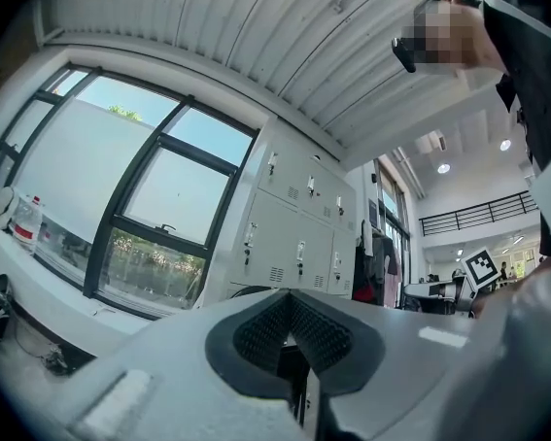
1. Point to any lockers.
column 292, row 234
